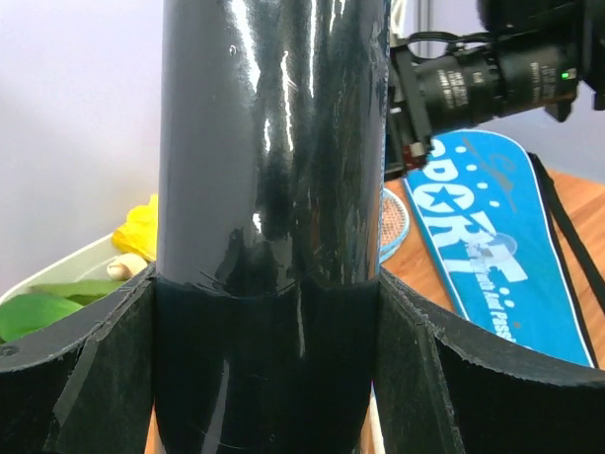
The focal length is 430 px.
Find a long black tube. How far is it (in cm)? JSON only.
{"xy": [273, 81], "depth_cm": 9.4}
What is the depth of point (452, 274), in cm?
61.3
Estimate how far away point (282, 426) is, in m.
0.101
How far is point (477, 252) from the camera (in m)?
0.645
